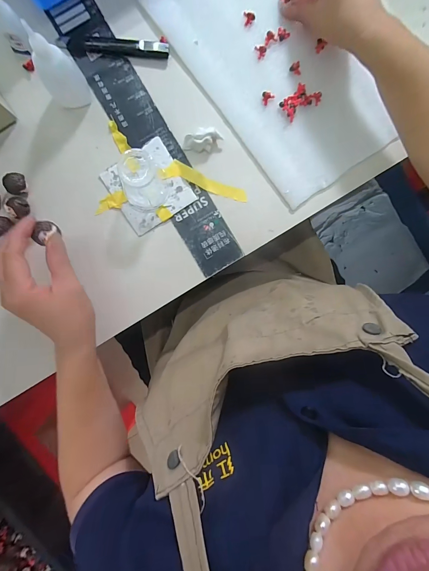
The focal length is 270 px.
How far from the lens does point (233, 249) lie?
1.175 ft

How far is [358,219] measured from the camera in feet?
3.35

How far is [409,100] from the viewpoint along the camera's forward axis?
0.924 ft

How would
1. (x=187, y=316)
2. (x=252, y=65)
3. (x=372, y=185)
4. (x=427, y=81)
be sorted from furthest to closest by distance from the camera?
1. (x=372, y=185)
2. (x=187, y=316)
3. (x=252, y=65)
4. (x=427, y=81)

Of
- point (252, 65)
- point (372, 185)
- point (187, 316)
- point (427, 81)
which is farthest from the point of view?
point (372, 185)

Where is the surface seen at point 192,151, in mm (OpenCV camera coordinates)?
(-29, -172, 347)

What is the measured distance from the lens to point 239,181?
354 mm

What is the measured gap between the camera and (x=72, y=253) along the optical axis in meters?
0.34

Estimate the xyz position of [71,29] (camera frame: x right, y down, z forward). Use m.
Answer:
(-0.178, -0.319, 0.338)

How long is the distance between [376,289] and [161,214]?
100.2 centimetres

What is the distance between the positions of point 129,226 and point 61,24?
10.28 inches

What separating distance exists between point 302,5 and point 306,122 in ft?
0.40

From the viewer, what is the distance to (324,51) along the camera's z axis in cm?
34.7

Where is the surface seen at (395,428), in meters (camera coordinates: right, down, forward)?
(0.109, 0.086, 0.164)

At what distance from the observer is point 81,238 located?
1.134 feet

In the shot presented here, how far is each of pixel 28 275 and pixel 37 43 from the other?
8.82 inches

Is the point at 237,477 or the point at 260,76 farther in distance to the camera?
the point at 260,76

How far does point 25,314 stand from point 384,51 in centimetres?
43.2

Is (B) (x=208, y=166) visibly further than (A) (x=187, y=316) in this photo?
No

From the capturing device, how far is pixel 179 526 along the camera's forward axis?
0.591ft

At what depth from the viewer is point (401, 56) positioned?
26.5 centimetres

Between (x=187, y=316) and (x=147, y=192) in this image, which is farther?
(x=187, y=316)

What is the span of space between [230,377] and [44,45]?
365mm
